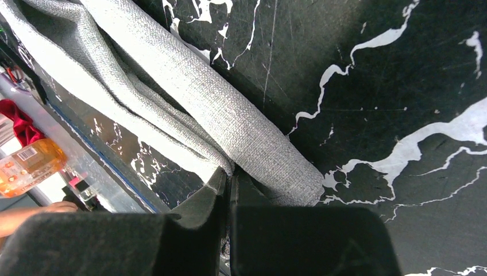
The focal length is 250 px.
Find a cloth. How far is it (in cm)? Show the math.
Pixel: (27, 133)
Endpoints: (6, 99), (34, 141)
Span in pixels = sqrt((34 - 6)**2 + (141 - 99)**2) = 50 px
True span ~ 13.1 cm
Distance = focal length * true span / span in pixels = 250 * 13.1 / 50 = 65.5 cm
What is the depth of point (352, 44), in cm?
7.7
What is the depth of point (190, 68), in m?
0.117
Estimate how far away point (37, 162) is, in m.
0.609
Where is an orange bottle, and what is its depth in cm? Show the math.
Pixel: (34, 163)
Endpoints: (19, 150), (37, 183)
Span in pixels = sqrt((37 - 19)**2 + (183 - 150)**2) = 38 px
True span ~ 9.1 cm
Distance = focal length * true span / span in pixels = 250 * 9.1 / 38 = 59.9 cm
